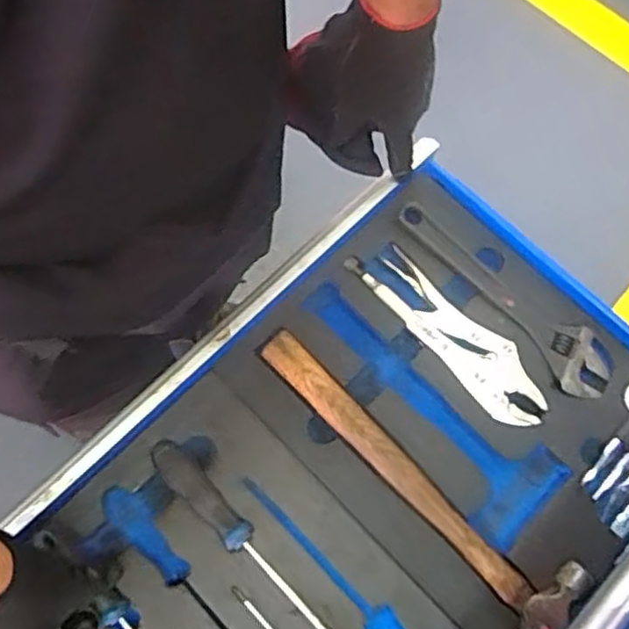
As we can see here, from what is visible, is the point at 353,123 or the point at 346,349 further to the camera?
the point at 346,349

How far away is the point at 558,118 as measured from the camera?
1.59 meters

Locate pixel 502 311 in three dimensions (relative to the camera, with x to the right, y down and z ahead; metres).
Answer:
(0.176, -0.004, 0.664)

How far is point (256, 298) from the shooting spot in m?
0.62

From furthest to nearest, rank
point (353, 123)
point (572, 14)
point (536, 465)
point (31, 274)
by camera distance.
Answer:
point (572, 14) > point (536, 465) > point (353, 123) > point (31, 274)

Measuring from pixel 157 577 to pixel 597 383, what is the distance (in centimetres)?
42.4

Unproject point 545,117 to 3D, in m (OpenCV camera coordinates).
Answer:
(0.532, -0.456, 1.593)

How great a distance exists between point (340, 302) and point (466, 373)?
133 millimetres

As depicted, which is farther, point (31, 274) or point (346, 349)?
point (346, 349)

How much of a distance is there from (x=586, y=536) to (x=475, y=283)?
23.9 centimetres

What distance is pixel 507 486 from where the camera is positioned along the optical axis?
2.107ft

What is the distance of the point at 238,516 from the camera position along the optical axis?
60.2 cm

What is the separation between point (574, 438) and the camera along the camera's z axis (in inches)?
25.27

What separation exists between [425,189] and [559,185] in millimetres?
1013

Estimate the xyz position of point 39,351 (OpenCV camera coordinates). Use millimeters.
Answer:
(-215, 28, 549)

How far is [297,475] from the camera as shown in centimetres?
61.5

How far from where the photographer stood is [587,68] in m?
1.56

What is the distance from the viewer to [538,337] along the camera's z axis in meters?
0.66

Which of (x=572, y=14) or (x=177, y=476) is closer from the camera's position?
(x=177, y=476)

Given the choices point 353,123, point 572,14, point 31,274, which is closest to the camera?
point 31,274

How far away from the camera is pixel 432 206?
0.68 m

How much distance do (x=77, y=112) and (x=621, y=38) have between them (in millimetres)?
1535

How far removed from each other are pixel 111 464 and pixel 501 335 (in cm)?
36.5
